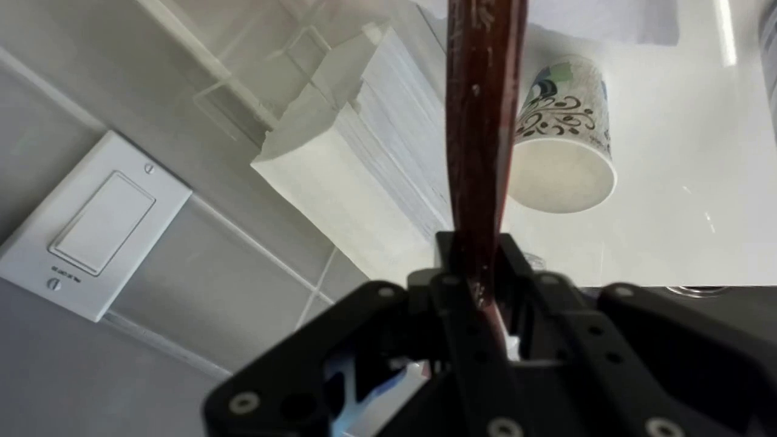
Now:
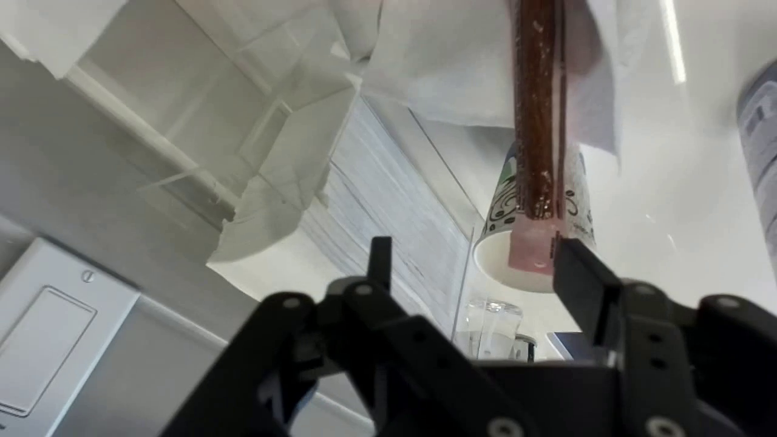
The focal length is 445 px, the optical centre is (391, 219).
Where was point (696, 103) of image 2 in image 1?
[718, 26]
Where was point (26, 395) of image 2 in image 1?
[97, 258]
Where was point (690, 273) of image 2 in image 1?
[713, 219]
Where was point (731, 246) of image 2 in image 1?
[755, 186]
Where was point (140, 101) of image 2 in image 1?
[197, 22]
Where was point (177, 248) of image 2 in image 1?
[224, 158]
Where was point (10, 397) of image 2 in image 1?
[85, 258]
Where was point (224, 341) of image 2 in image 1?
[262, 248]
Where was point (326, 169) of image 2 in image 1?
[359, 82]
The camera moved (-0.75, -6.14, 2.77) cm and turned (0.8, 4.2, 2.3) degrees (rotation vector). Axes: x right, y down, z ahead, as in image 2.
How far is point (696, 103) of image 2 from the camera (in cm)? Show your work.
In image 1: (718, 26)
Lens distortion: small
Corrected for the turn = (718, 26) rotated by (-0.8, -4.2, -2.3) degrees = (661, 31)
Parallax in y = 31 - 103 = -72 px
Pixels from centre = 31 - 219 = -188 px
Depth = (focal length * move down - pixels from centre * move ahead) / parallax = (445 * (-6.14) - (-188) * 2.77) / (-72) = (-2732.3 - (-520.76)) / (-72) = -2211.54 / (-72) = 30.7 cm
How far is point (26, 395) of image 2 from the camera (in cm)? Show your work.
In image 1: (97, 258)
Lens distortion: small
Corrected for the turn = (97, 258) rotated by (-0.8, -4.2, -2.3) degrees = (49, 280)
Parallax in y = 280 - 395 = -115 px
Pixels from centre = 280 - 219 = 61 px
Depth = (focal length * move down - pixels from centre * move ahead) / parallax = (445 * (-6.14) - 61 * 2.77) / (-115) = (-2732.3 - 168.97) / (-115) = -2901.27 / (-115) = 25.2 cm
